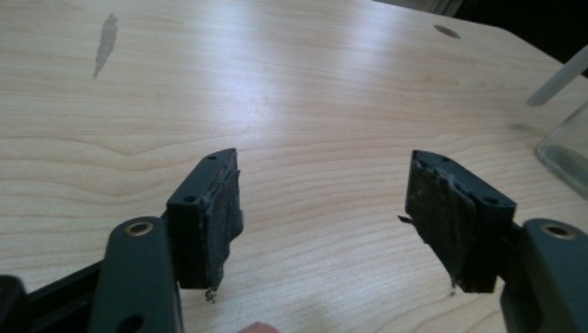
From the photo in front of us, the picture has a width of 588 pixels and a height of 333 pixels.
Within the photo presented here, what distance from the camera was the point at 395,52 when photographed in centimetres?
35.3

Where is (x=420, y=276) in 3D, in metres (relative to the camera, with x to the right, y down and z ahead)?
(0.060, 0.052, 0.142)

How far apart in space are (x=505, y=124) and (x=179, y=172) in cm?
30.7

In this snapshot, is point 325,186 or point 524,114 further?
point 524,114

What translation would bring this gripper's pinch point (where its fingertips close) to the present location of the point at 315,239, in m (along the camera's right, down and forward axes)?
(0.000, 0.032, 0.029)

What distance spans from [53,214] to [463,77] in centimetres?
40.3

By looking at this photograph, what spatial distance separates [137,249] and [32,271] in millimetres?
72

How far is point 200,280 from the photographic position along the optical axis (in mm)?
73

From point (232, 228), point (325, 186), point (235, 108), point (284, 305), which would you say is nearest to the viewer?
point (232, 228)

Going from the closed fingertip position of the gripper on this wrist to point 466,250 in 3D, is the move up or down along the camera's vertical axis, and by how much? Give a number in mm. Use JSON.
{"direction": "down", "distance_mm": 18}

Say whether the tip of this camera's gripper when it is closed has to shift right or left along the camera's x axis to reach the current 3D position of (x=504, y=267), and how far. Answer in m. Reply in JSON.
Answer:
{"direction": "right", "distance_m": 0.039}

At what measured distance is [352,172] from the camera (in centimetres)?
18.1

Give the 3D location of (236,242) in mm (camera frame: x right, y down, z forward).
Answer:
(-25, 32, 128)

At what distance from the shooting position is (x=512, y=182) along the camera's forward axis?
0.22 meters

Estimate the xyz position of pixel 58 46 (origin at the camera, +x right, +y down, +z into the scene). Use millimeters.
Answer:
(-147, -75, 187)

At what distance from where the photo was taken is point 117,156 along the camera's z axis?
0.14 meters

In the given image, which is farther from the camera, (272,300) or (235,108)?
(235,108)

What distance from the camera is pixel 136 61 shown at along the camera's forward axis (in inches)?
7.81

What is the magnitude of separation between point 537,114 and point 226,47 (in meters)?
0.35

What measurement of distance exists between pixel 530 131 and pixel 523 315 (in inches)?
12.42

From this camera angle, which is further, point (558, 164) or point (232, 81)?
point (558, 164)

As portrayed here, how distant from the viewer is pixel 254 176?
157 millimetres

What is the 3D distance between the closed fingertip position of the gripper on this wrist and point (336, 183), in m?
0.06

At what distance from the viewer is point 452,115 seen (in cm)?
27.5

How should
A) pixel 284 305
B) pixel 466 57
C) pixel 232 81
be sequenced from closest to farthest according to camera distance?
pixel 284 305 → pixel 232 81 → pixel 466 57

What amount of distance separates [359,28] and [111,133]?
0.33 meters

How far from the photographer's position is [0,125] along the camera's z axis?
0.446 feet
